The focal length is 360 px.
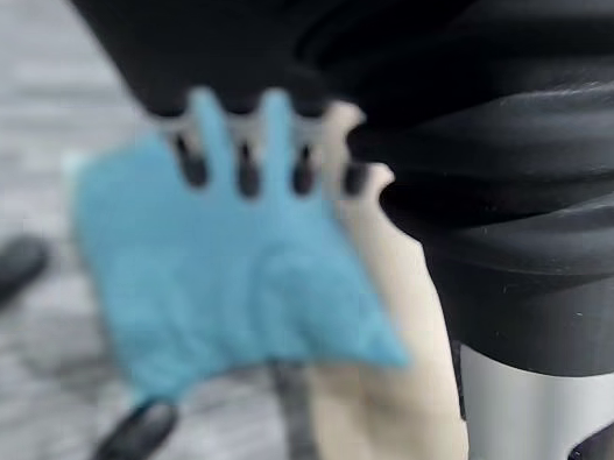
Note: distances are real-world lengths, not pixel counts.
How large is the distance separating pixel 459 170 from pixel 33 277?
0.630 metres

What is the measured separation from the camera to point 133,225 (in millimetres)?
434

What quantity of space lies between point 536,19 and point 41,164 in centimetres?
72.0

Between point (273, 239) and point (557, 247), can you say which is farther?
point (273, 239)

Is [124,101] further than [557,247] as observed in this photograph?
Yes

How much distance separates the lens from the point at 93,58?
72.1 centimetres

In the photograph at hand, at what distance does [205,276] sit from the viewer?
39.2cm

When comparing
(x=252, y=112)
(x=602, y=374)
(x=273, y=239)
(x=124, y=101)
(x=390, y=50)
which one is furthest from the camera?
(x=124, y=101)

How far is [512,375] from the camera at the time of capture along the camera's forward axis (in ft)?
0.309

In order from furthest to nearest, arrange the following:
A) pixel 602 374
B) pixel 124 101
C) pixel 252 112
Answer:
pixel 124 101 → pixel 252 112 → pixel 602 374

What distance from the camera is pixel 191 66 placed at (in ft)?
0.295

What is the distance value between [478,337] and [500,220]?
0.040 metres

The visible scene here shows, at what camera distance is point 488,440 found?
10.8cm

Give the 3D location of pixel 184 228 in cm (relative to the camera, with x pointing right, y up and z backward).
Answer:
(-13.9, 0.1, -41.0)

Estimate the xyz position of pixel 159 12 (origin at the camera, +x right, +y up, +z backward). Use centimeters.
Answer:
(-2.9, 4.2, -7.3)

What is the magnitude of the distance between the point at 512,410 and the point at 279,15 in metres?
0.111

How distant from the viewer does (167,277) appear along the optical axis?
1.327 ft

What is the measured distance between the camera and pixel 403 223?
0.087 m

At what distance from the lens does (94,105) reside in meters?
0.674

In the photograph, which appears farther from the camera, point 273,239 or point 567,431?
point 273,239

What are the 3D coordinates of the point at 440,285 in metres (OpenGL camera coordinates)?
(0.036, -0.015, -0.099)

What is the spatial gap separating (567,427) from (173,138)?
147mm

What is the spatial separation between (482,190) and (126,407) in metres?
0.602
